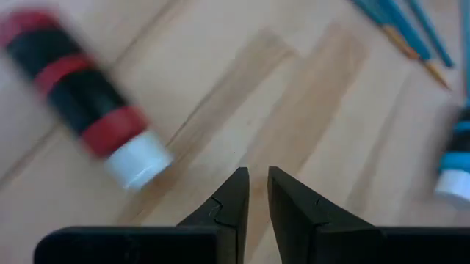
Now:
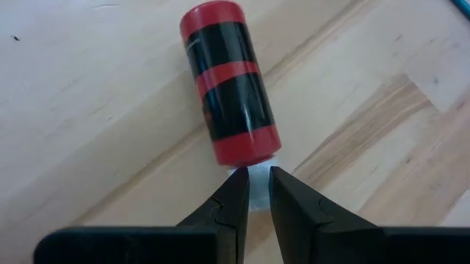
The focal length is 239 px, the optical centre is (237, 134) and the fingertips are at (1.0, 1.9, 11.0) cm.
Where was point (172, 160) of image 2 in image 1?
[40, 158]
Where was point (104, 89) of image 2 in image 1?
out of view
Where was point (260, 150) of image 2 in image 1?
[120, 129]
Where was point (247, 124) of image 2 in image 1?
[99, 109]
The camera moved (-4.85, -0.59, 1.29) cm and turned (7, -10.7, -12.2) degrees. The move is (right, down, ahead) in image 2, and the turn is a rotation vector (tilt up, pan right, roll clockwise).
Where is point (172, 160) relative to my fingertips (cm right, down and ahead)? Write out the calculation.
Match in image 1: (40, 158)
Lens distortion: small
Without the rotation = (40, 158) rotated by (-7, 10.7, 12.2) degrees = (101, 150)
Parallax in x = 101 - 172 = -71 px
Pixels from centre = 101 - 237 = -136 px
Depth = (focal length * move right - pixels from centre * move ahead) / parallax = (239 * (-4.85) - (-136) * 1.29) / (-71) = (-1159.15 - (-175.44)) / (-71) = -983.71 / (-71) = 13.9 cm
Right of the camera = (x - centre x) * depth / focal length = (172 - 237) * 13.9 / 239 = -3.8 cm
Down from the camera = (y - centre y) * depth / focal length = (160 - 134) * 13.9 / 239 = 1.5 cm
From the fingertips = (right, down, depth) - fingertips = (-3.8, 1.5, 13.9) - (1.0, 1.9, 11.0) = (-4.8, -0.4, 2.9) cm
Between the fingers? no
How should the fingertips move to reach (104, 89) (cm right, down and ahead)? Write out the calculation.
Match in image 1: out of view, so can't triangulate
Depth by eye: about 13.5 cm
Right of the camera = (x - centre x) * depth / focal length = (104 - 237) * 13.5 / 239 = -7.5 cm
Down from the camera = (y - centre y) * depth / focal length = (89 - 134) * 13.5 / 239 = -2.5 cm
From the fingertips = (right, down, depth) - fingertips = (-7.5, -2.5, 13.5) - (1.0, 1.9, 11.0) = (-8.5, -4.4, 2.5) cm
Between the fingers? no
